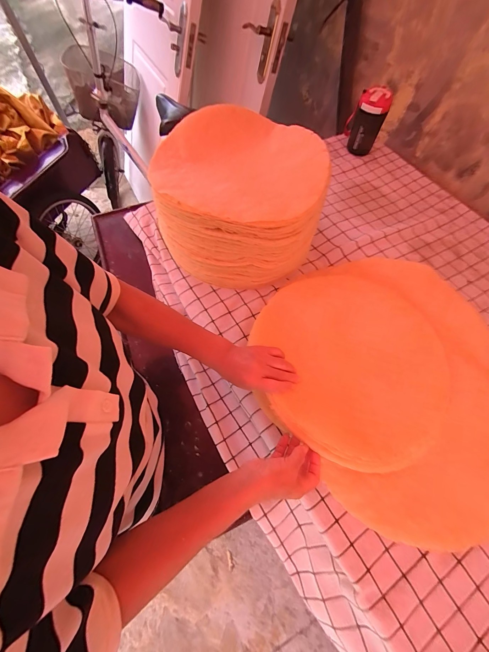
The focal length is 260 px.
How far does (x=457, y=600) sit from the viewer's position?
0.365 metres

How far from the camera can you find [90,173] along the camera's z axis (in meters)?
1.328

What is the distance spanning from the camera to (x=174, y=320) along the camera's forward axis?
428 mm

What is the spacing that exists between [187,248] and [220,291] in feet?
0.384

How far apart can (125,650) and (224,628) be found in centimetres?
33.7

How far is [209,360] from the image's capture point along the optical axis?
43.1 centimetres

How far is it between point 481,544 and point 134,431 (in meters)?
0.535

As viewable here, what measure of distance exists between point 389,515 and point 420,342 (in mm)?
306

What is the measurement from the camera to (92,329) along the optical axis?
26.5 cm

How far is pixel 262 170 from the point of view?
52.8 centimetres

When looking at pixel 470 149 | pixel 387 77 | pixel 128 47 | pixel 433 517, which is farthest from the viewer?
pixel 128 47

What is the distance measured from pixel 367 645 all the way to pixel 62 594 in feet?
1.500

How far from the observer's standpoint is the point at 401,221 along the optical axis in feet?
2.288

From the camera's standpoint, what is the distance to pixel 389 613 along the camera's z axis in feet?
1.176

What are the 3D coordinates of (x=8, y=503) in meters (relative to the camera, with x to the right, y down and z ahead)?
(-0.131, 0.098, 0.144)

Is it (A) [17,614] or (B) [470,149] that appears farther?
(B) [470,149]

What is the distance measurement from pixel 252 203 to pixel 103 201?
1782 mm

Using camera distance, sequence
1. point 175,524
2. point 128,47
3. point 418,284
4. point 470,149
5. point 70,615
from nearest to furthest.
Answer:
point 70,615 → point 175,524 → point 418,284 → point 470,149 → point 128,47

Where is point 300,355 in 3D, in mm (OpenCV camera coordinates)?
(106, 57, 497)

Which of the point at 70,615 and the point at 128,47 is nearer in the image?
the point at 70,615

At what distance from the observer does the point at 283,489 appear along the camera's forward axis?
33.8 centimetres

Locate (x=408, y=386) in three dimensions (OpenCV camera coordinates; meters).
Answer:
(0.299, 0.109, 0.472)

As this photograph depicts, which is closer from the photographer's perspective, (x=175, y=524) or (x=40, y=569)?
(x=40, y=569)
